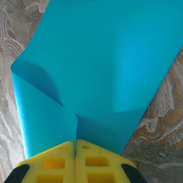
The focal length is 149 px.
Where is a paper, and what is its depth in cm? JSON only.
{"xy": [103, 57], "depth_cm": 9.3}
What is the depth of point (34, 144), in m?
0.11
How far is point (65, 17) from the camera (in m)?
0.11
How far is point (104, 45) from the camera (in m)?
0.09
